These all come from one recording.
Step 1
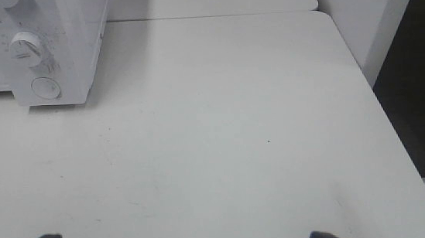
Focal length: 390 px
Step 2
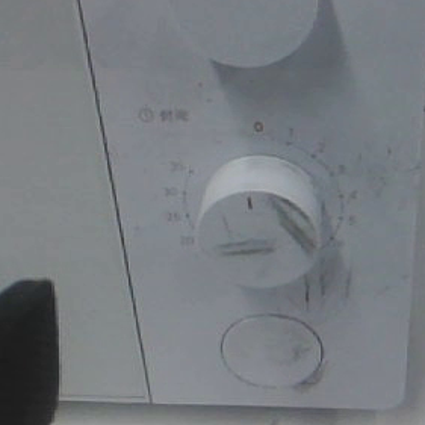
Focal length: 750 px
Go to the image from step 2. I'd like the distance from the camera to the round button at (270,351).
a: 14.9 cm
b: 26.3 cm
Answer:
b
